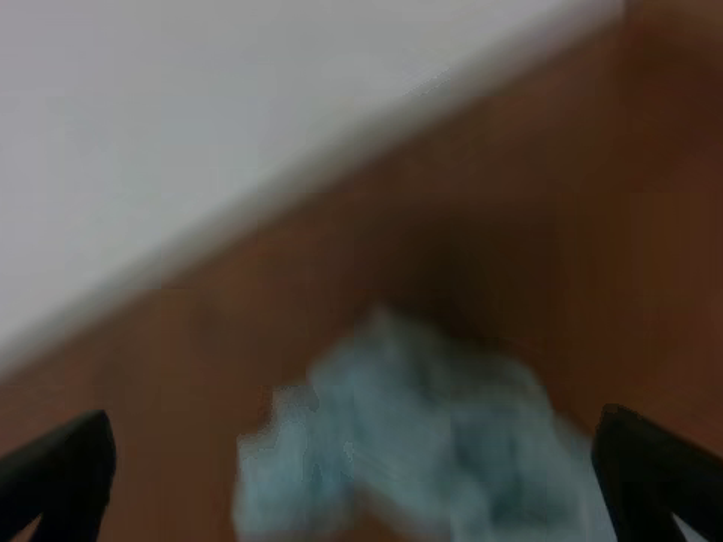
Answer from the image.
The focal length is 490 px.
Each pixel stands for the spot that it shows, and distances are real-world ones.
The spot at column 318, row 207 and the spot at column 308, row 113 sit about 7.3 cm from each other.
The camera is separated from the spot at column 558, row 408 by 28.1 cm.
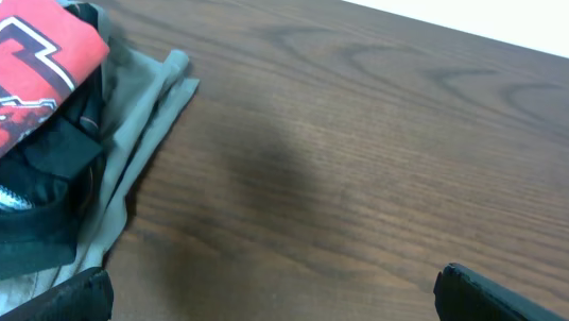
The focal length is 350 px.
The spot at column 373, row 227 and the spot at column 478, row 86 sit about 24.4 cm from each other.
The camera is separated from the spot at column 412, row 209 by 31.2 cm.
